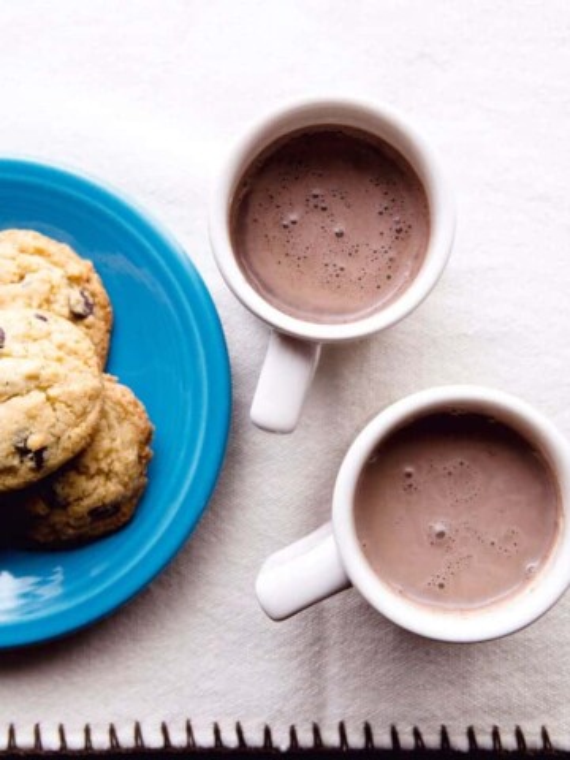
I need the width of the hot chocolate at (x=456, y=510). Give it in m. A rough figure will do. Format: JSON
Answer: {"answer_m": 0.07}
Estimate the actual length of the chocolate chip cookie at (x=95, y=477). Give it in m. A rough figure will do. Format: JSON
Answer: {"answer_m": 0.06}
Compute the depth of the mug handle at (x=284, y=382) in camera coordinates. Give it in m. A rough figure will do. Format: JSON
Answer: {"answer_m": 0.53}
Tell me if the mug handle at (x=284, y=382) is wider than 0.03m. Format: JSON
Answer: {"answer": false}
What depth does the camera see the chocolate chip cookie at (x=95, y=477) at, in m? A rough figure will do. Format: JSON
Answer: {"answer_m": 0.57}
